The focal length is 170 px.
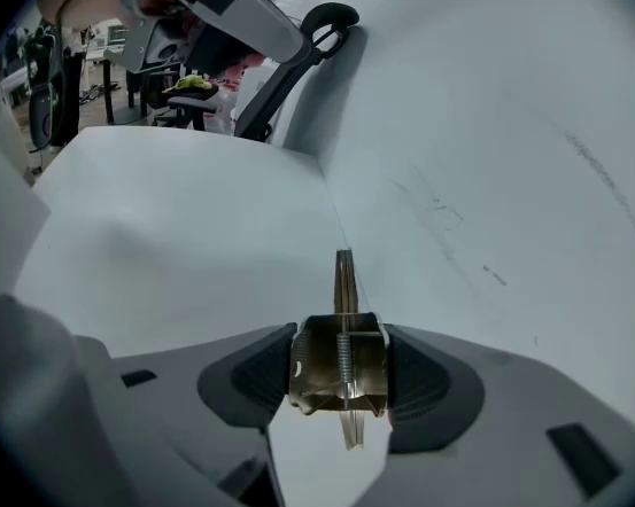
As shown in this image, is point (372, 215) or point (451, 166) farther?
point (372, 215)

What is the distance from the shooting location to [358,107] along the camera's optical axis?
0.274 m

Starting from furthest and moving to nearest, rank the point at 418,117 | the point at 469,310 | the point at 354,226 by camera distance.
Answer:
the point at 354,226
the point at 418,117
the point at 469,310

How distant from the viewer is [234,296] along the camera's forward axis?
22.7 cm

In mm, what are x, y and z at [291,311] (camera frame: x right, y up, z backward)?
(-39, -84, -246)

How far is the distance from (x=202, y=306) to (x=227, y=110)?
1.502 m

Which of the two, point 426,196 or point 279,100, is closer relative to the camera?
point 426,196

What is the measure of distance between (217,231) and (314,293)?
177mm

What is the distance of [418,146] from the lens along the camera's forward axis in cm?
17.5

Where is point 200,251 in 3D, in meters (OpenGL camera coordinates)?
(-0.169, 0.001, -0.230)

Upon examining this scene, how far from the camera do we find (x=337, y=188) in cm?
34.3

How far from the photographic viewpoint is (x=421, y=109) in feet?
0.528

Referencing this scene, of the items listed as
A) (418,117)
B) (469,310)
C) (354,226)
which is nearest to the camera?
(469,310)

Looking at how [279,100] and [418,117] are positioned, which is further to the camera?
[279,100]

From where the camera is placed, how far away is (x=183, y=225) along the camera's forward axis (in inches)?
9.15

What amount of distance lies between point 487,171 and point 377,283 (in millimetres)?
198

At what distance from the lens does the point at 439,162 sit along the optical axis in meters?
0.153

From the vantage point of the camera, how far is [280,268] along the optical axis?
0.266m

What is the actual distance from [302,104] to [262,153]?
40.2 cm

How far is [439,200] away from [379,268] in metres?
0.125

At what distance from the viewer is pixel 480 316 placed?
118 mm

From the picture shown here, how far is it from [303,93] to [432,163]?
700mm

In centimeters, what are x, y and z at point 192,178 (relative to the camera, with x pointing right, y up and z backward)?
(-22.9, 13.1, -26.6)
